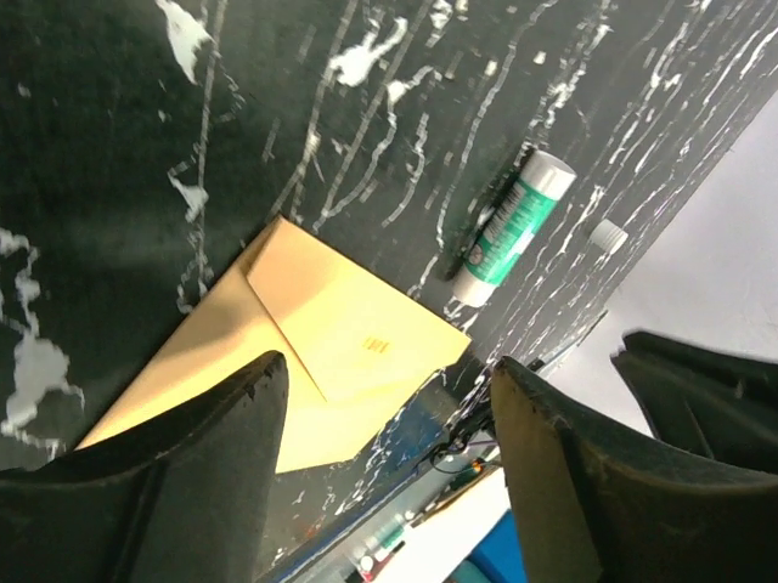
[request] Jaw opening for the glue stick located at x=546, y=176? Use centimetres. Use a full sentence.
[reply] A gripper closing on the glue stick located at x=546, y=176 needs an opening of about 2.0 cm.
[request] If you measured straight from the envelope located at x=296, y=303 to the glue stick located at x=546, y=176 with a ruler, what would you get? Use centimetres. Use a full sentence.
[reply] In the real scene, the envelope located at x=296, y=303 and the glue stick located at x=546, y=176 are separated by 11.5 cm, point to point.
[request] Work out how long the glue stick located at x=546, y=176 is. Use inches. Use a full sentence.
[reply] Measured end to end, the glue stick located at x=546, y=176 is approximately 3.0 in.
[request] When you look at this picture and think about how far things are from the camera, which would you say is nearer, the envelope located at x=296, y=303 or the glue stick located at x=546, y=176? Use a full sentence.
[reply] Between the envelope located at x=296, y=303 and the glue stick located at x=546, y=176, the one that comes first in depth is the envelope.
